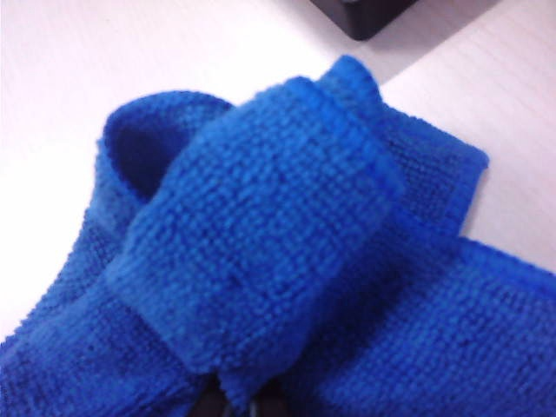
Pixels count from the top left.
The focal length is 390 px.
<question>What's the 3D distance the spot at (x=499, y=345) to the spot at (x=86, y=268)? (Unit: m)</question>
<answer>0.098 m</answer>
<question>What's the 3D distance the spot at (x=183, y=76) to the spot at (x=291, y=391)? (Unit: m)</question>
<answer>0.112 m</answer>
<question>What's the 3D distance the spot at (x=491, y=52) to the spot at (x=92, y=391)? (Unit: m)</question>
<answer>0.138 m</answer>
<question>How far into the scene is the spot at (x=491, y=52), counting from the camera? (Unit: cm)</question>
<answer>11.8 cm</answer>
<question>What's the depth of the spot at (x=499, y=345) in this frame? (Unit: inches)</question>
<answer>3.3 in</answer>
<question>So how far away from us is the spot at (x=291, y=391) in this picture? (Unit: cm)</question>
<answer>9.0 cm</answer>
